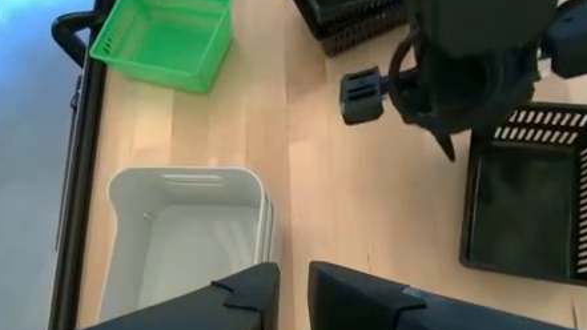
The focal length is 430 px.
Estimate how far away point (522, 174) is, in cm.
42.0
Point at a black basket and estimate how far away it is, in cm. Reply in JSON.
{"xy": [541, 233], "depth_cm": 39.8}
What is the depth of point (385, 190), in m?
0.449
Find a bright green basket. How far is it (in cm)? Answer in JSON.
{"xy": [165, 36], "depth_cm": 58.6}
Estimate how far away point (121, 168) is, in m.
0.539
